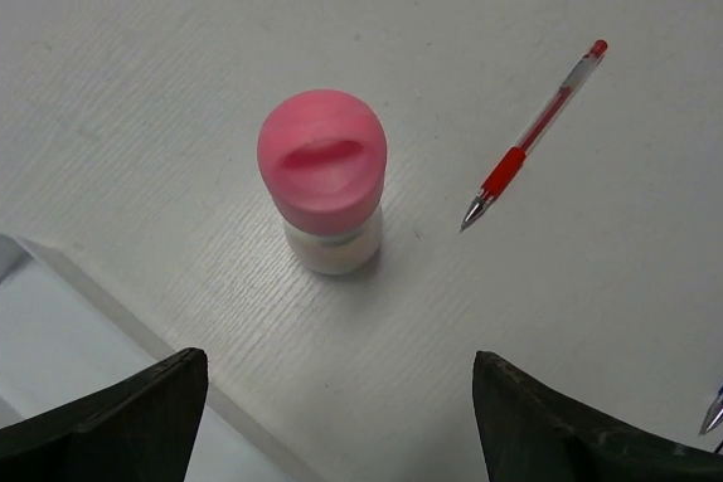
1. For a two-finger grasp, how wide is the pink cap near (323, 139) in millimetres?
About 40 millimetres.
